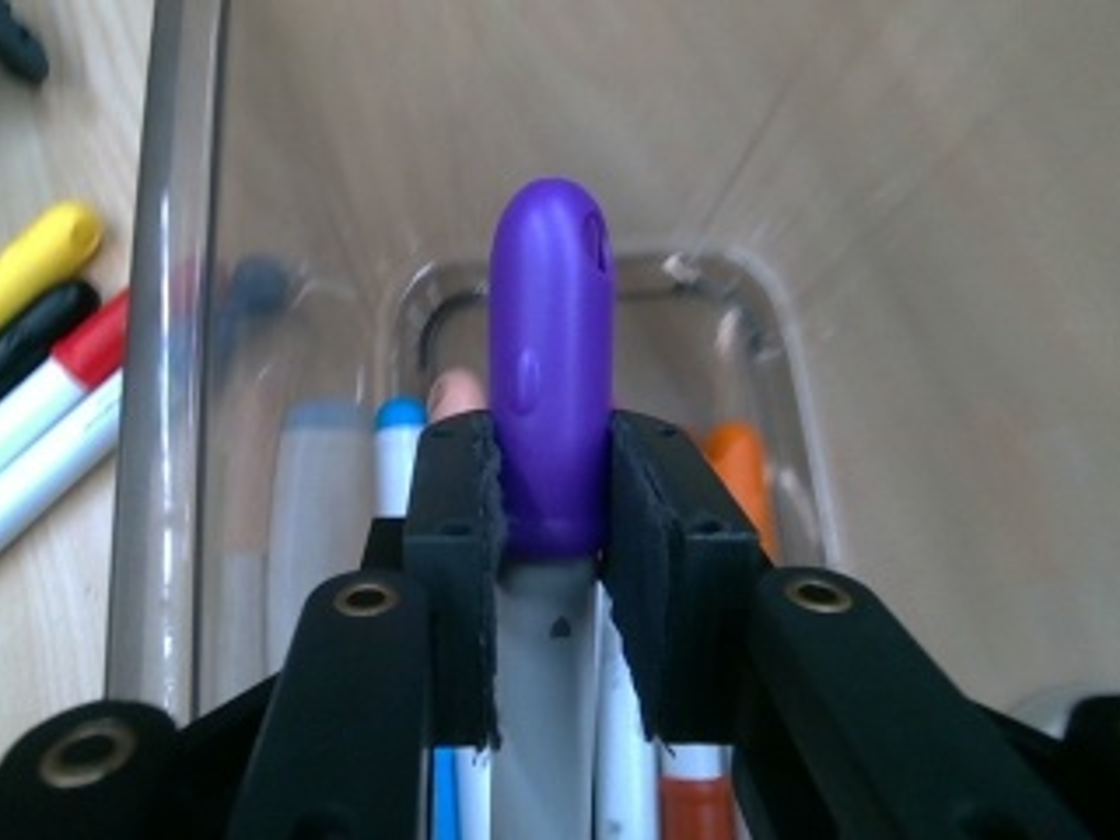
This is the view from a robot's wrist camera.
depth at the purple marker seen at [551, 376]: 4 inches.
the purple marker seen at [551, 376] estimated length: 2 inches.
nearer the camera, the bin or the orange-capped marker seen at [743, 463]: The bin.
